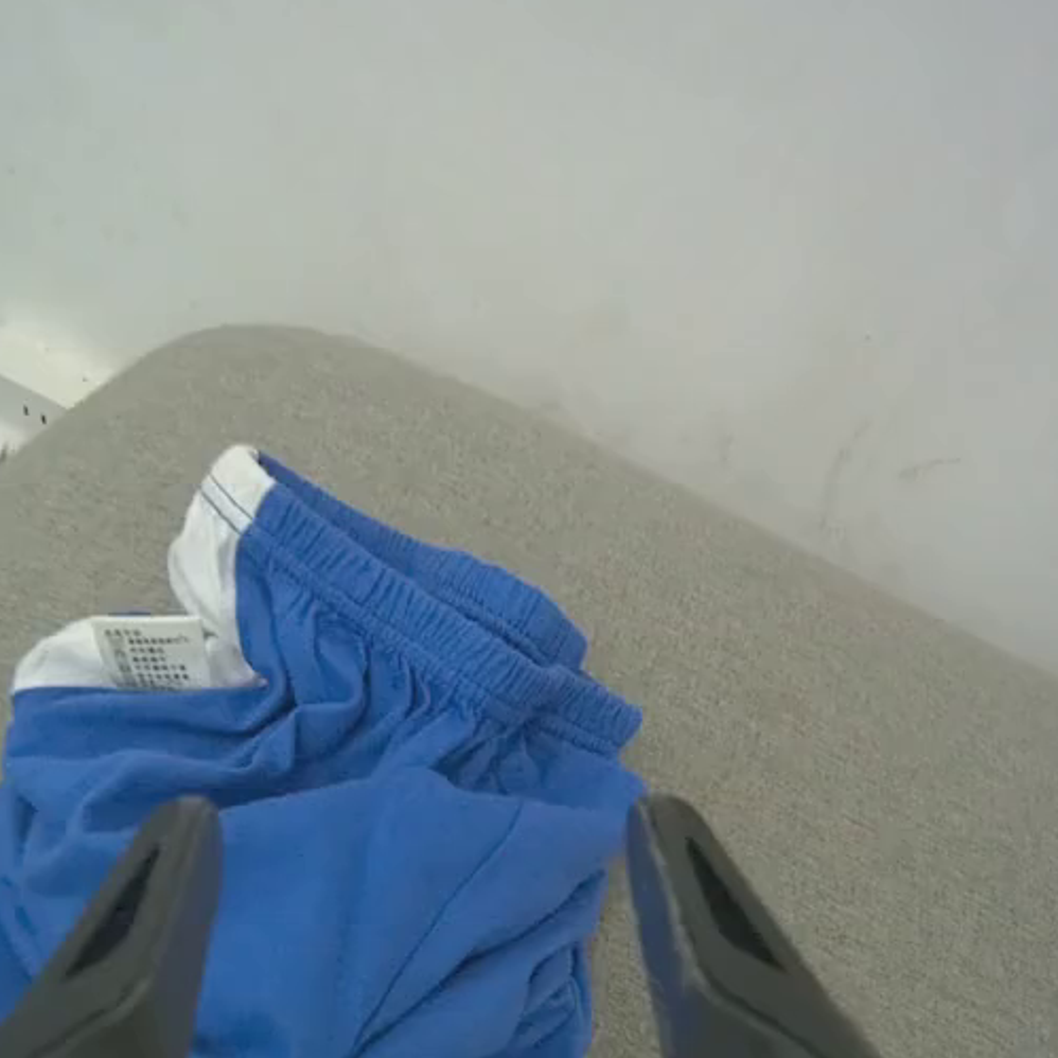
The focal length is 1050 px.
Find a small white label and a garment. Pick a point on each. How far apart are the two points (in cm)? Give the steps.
Small white label: pixel (157, 643), depth ≈ 26.0 cm
Garment: pixel (382, 717), depth ≈ 26.0 cm
Offset across the image ≈ 5.8 cm
Depth offset = 26.0 - 26.0 = 0.0 cm
Straight-line distance = sqrt(offset across the image^2 + depth offset^2) = sqrt(5.8^2 + 0.0^2) = 5.8 cm
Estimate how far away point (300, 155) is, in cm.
54.4
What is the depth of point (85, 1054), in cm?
7.4
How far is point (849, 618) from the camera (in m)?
0.430
